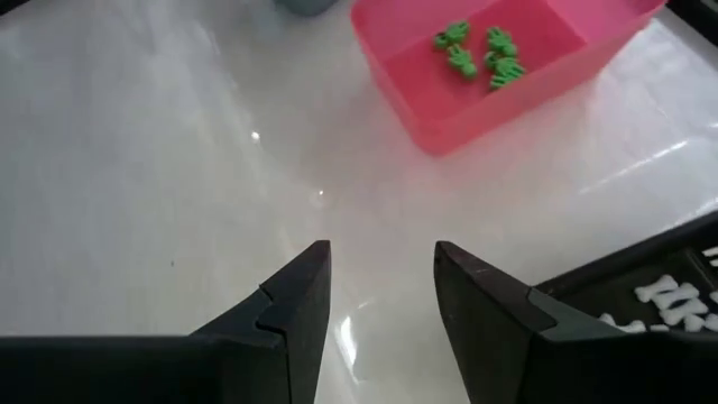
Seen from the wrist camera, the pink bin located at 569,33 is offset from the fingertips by 6.6 in to the right.
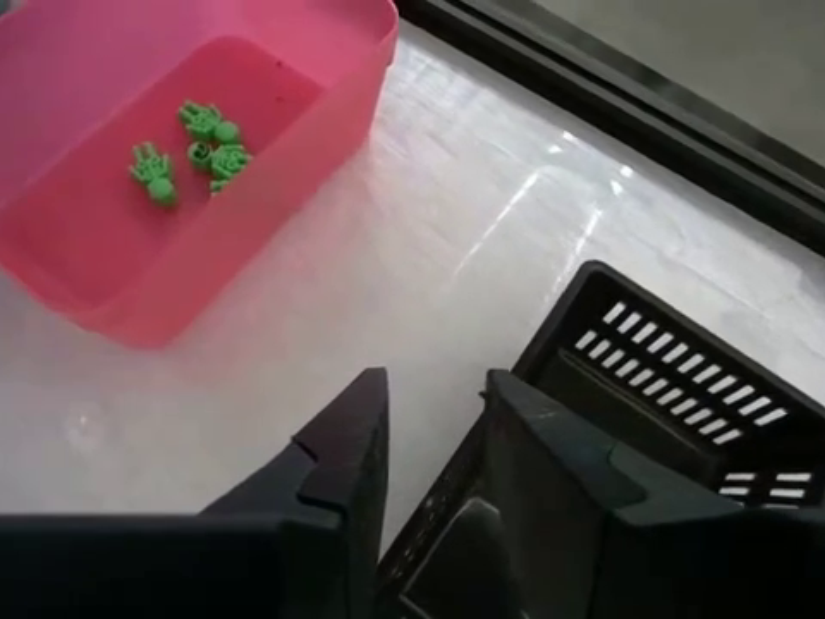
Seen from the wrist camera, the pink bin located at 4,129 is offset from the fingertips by 7.2 in to the left.
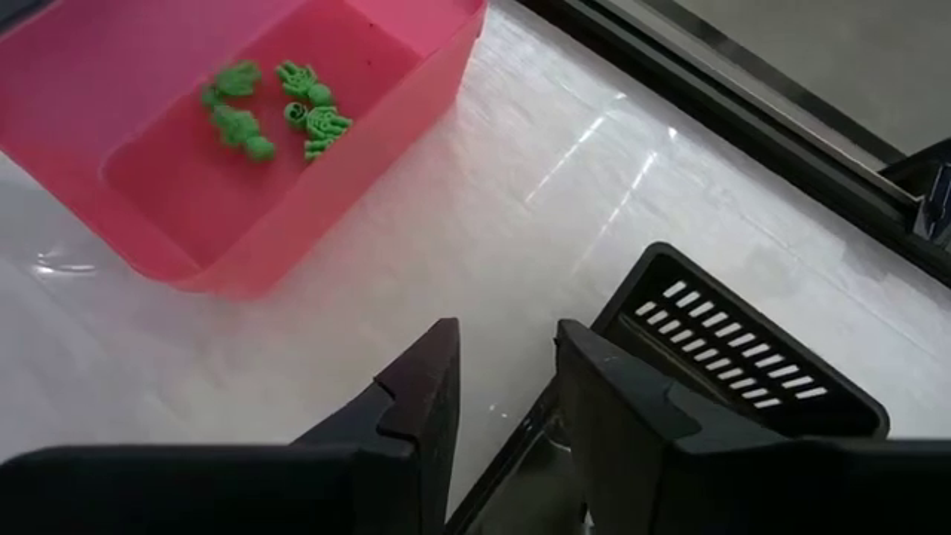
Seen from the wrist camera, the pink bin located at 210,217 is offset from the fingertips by 5.5 in to the left.
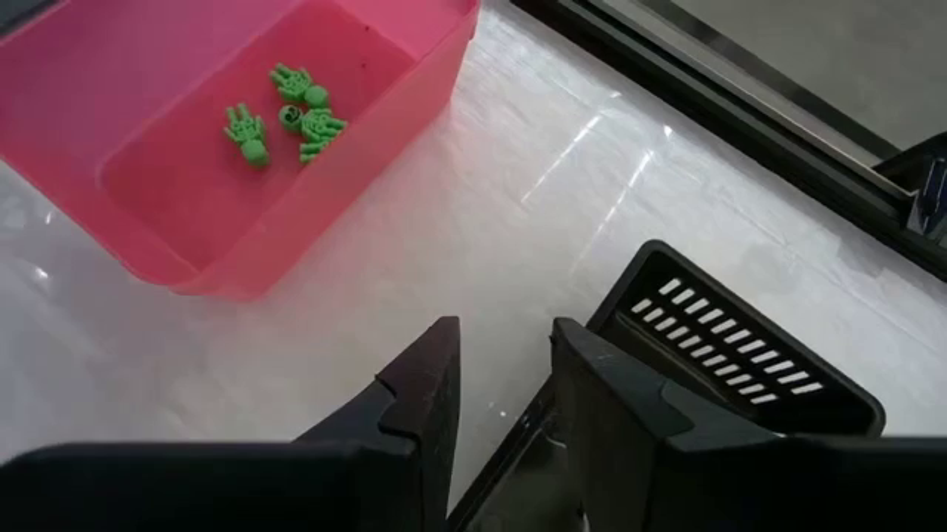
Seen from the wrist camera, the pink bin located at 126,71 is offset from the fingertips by 6.8 in to the left.
